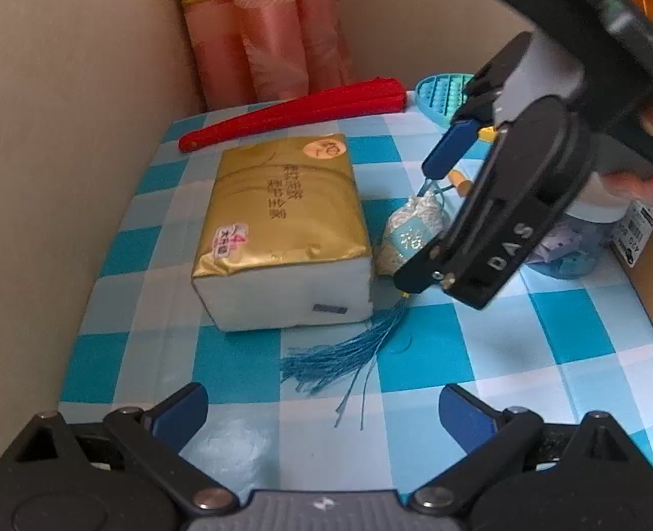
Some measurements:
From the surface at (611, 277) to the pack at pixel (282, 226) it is 254 mm.
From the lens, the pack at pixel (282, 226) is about 204 mm away.
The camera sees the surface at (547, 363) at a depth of 198 mm.
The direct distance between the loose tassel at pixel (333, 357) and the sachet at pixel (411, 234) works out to 99 mm.
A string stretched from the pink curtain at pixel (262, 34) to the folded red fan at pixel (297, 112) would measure 168 mm.
